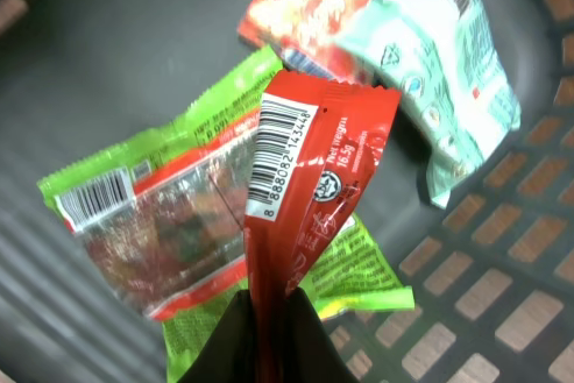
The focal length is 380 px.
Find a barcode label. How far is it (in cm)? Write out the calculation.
Location: (285, 120)
Endpoints: (261, 218), (290, 100)
Span in the image = √((290 − 261)² + (218 − 100)²) = 122 px
True span ≈ 2.6 cm
Distance from the camera = focal length × true span / span in the image = 380 × 2.6 / 122 = 8.1 cm
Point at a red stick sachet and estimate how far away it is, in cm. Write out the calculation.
Location: (326, 119)
Endpoints: (258, 341), (335, 83)
Span in the image = √((335 − 258)² + (341 − 83)²) = 269 px
True span ≈ 5.9 cm
Distance from the camera = focal length × true span / span in the image = 380 × 5.9 / 269 = 8.3 cm
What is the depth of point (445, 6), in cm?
17.2
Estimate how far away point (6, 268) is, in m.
0.199
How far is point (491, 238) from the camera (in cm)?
18.8
